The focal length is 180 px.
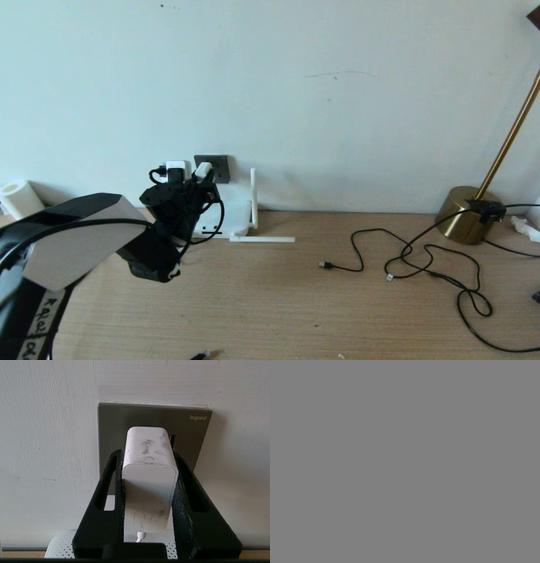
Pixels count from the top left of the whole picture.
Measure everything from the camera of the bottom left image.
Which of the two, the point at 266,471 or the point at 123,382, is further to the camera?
the point at 266,471

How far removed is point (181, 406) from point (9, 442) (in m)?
0.150

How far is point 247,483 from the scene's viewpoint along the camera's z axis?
20.0 centimetres

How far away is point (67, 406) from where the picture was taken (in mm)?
144

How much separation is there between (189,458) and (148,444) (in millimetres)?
64

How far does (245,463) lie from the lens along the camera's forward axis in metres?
0.186

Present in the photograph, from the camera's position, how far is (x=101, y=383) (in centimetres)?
13.6

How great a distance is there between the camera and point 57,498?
19.3 centimetres

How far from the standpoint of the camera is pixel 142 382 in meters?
0.138

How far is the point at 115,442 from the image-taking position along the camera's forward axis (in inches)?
5.94

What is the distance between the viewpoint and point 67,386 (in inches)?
5.35

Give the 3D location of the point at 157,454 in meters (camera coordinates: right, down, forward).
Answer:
(0.012, -0.004, 0.105)

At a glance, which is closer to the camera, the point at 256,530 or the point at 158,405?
the point at 158,405

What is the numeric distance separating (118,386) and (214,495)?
0.496ft

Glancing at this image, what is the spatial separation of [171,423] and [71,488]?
11.8cm

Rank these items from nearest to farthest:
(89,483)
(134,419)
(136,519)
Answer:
(136,519)
(134,419)
(89,483)

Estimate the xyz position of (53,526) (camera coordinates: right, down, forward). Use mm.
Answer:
(-98, 77, 215)

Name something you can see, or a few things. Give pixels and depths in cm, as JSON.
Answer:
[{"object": "wall socket", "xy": [191, 430], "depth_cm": 15.0}, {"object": "adapter", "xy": [148, 478], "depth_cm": 10.0}]
